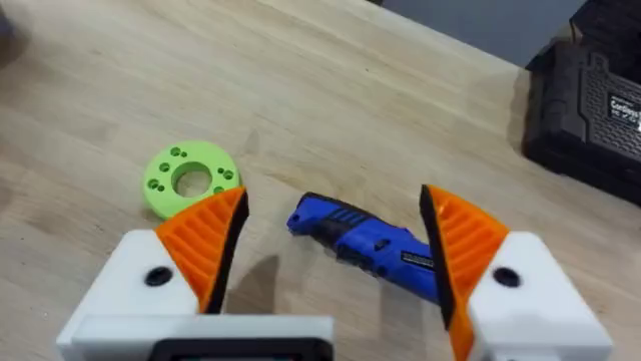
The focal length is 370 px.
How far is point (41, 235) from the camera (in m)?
0.331
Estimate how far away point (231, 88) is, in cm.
43.2
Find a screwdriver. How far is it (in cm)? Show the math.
Pixel: (365, 244)
Endpoints: (359, 268), (381, 220)
Size in pixels = √((381 - 359)² + (268 - 220)²) = 53 px
Actual size ≈ 5.3 cm
Distance from the camera = focal length × actual size / size in pixels = 370 × 5.3 / 53 = 37.0 cm
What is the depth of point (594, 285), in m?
0.406
